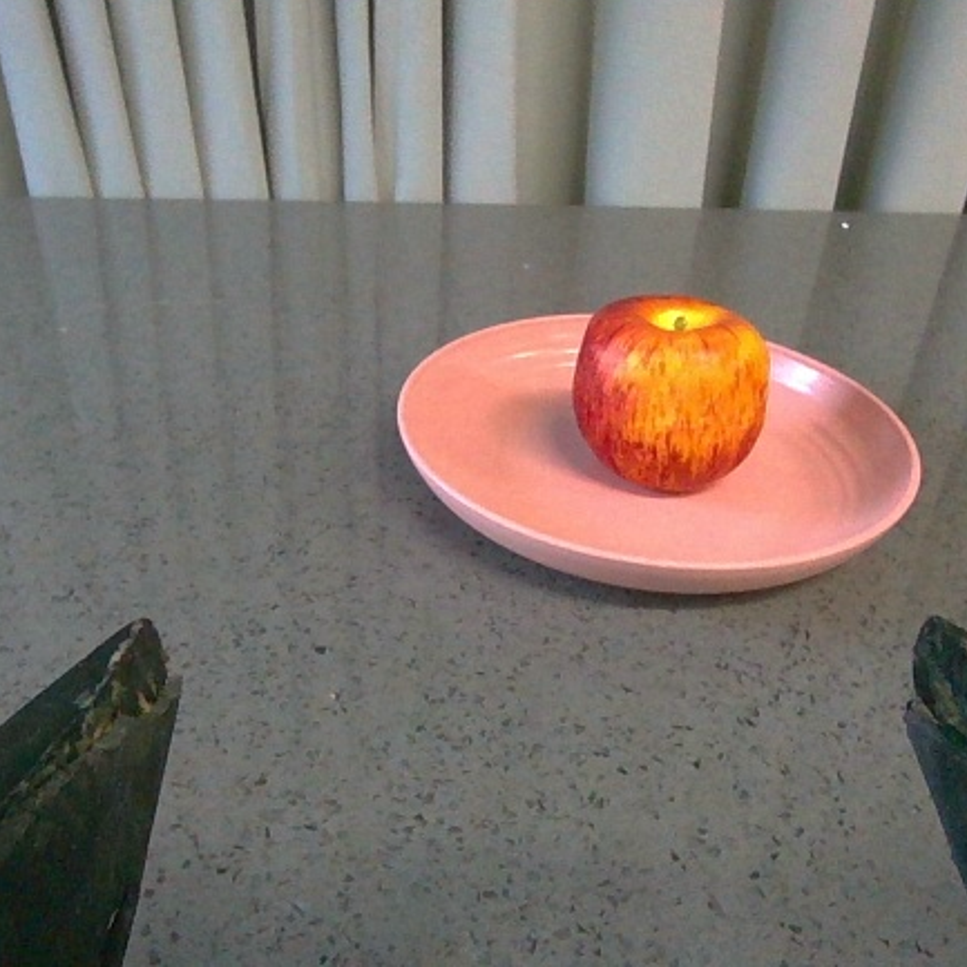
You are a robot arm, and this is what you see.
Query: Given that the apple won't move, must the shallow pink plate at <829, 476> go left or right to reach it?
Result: left
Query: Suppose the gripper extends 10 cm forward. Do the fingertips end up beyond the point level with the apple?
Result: no
